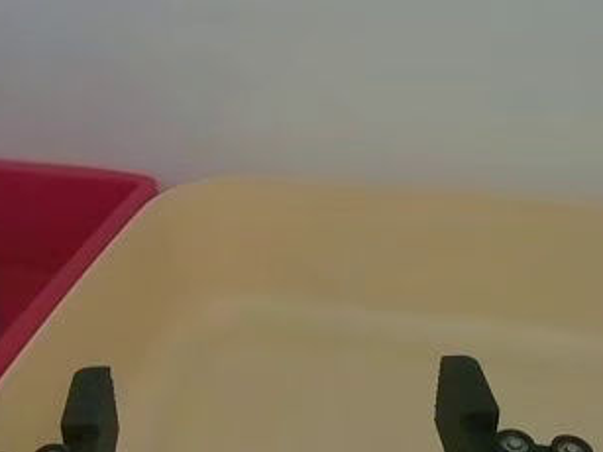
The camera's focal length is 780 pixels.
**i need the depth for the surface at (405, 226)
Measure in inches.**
15.2

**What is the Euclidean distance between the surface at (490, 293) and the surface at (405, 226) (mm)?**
53

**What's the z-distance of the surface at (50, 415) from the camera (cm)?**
26.6

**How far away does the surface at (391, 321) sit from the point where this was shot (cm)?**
40.5

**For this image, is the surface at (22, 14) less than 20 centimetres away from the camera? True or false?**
false

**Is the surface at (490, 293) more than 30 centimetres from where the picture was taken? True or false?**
true

